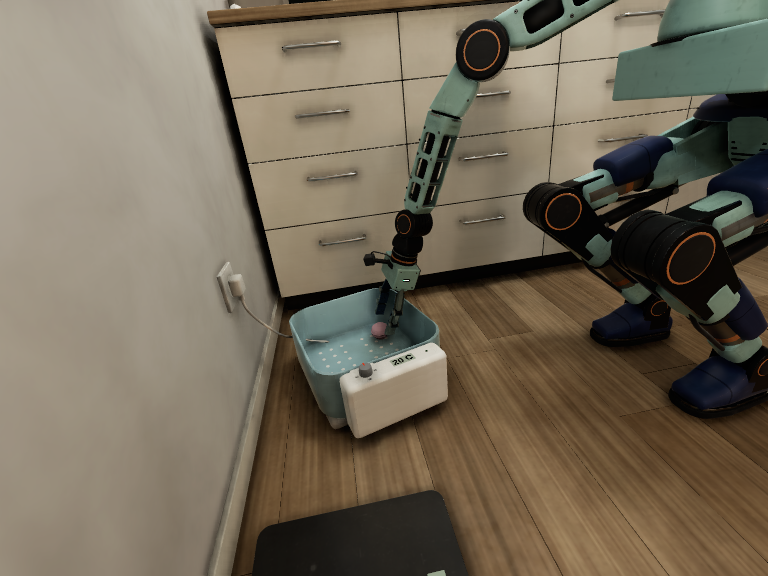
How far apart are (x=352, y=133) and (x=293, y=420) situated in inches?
30.58

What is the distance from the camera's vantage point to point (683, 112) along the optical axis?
3.842 ft

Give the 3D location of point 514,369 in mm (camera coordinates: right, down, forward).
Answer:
(320, 200, 900)

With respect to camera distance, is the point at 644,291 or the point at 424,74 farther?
the point at 424,74

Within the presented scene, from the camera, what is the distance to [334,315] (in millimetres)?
1027

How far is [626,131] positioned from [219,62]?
1.246 m

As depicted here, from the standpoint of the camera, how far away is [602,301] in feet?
3.753

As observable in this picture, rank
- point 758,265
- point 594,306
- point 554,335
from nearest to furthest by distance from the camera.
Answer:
1. point 554,335
2. point 594,306
3. point 758,265

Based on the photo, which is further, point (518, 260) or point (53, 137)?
point (518, 260)

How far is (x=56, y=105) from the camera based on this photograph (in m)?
0.359

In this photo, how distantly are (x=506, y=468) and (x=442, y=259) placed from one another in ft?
2.379

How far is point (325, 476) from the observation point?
0.685 metres

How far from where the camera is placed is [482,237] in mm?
1240

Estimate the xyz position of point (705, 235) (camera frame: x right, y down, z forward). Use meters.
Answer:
(0.438, -0.072, 0.501)

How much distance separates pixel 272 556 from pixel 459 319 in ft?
2.538

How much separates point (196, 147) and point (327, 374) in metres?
0.521

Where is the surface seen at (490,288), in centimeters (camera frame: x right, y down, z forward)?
(37.7, 0.2, 130.2)

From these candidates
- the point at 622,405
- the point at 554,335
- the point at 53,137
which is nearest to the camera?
the point at 53,137

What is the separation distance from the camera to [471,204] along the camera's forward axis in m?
1.186

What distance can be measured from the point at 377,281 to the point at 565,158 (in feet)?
2.366

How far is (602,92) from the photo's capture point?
3.629ft

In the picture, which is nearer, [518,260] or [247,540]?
[247,540]

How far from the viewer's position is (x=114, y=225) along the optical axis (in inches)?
16.58
